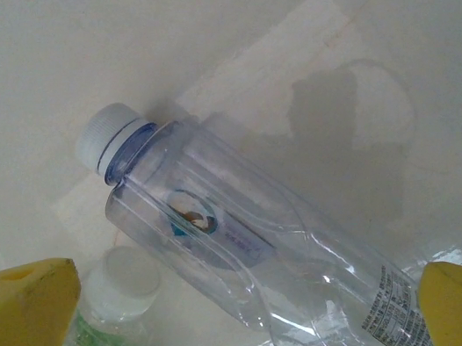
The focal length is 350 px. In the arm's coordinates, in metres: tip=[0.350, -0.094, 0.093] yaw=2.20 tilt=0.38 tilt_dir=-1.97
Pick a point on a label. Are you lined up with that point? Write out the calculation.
Label: at (394, 321)
Going straight down, the gripper lands at: (266, 232)
Error right in the image ≈ 0.046 m
Error up in the image ≈ -0.030 m
Image right, in the arm's axes = (cos(yaw), sin(yaw)) = (cos(2.20), sin(2.20)) = (-0.589, 0.808)
Image up, in the arm's axes = (-sin(yaw), cos(yaw)) = (-0.808, -0.589)
Move = error right × image right + error up × image up = 0.046 × (-0.589, 0.808) + (-0.030) × (-0.808, -0.589) = (-0.003, 0.055) m
Goal = tip + move = (0.350, -0.094) + (-0.003, 0.055) = (0.347, -0.039) m
Distance to move = √((-0.003)² + 0.055²) = 0.055 m
Lined up (within 0.02 m)? 0.055 ≥ 0.02, so no
